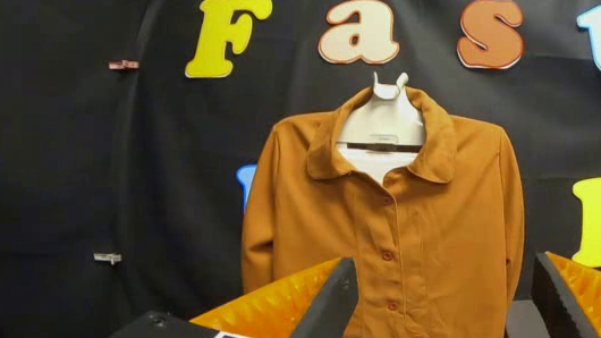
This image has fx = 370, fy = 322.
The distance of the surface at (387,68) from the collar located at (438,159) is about 21.0 inches.
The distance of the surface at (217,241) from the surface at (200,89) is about 19.6 inches.
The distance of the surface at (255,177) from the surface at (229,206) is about 17.9 inches.
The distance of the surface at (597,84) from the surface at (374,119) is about 28.9 inches.
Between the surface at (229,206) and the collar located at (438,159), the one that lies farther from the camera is the surface at (229,206).
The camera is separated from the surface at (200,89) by 42.9 inches.
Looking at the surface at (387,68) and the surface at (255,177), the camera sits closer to the surface at (255,177).
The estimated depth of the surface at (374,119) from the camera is 22.8 inches.
